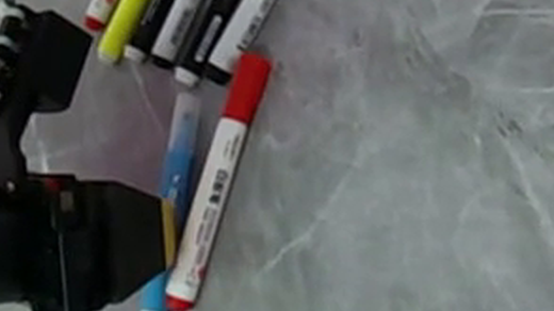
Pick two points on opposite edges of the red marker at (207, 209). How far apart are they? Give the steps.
Real size ≈ 14.5 cm
Edge pixels: (176, 309), (257, 54)
Size in pixels = √((257 − 176)² + (309 − 54)²) = 268 px
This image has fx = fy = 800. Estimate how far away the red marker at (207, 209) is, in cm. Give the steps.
Depth = focal length × real size / size in pixels = 800 × 14.5 / 268 = 43.3 cm
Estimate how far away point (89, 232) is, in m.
0.356
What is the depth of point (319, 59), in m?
0.429
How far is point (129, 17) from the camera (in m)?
0.528
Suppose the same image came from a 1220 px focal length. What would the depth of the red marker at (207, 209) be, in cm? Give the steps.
Depth = focal length × real size / size in pixels = 1220 × 14.5 / 268 = 66.0 cm
